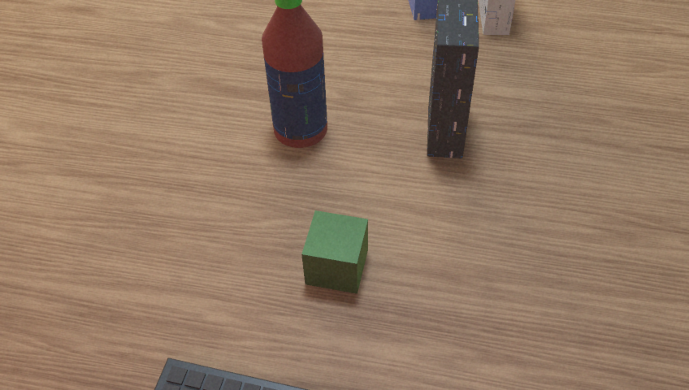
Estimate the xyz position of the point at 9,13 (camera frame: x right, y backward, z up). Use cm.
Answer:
(-49.8, -115.0, 27.0)

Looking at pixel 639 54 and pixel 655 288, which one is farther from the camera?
pixel 639 54

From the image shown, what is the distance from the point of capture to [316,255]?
0.80m

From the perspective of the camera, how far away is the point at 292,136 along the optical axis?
95.3 cm

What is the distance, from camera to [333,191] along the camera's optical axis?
0.92 meters

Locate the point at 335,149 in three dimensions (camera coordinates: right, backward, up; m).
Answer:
(-0.012, -0.966, 0.057)

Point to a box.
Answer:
(452, 76)

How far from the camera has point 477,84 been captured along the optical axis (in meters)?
1.03

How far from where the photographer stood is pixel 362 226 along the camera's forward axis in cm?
81.7

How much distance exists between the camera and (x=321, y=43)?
0.87m

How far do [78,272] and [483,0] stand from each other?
2.140 ft

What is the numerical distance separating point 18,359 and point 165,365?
0.16m

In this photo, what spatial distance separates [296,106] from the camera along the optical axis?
0.91 metres

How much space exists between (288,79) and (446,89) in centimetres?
17.9

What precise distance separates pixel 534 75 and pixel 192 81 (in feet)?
1.51

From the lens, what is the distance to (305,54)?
2.807ft

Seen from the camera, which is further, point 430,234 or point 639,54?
point 639,54

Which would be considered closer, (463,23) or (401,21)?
(463,23)
